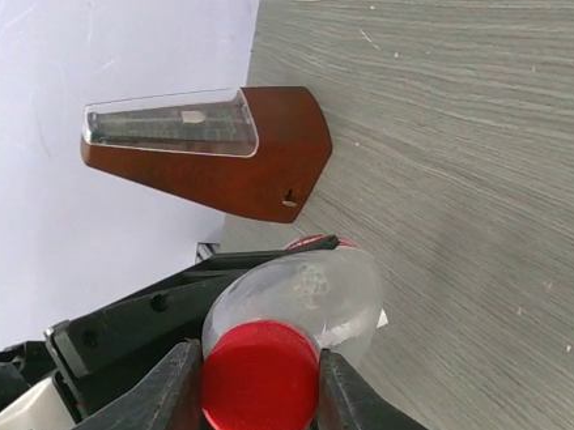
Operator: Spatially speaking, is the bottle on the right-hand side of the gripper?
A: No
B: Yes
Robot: B
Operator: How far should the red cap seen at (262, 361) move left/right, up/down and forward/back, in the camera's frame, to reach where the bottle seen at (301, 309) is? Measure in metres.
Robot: 0.012 m right, then 0.011 m up, then 0.058 m forward.
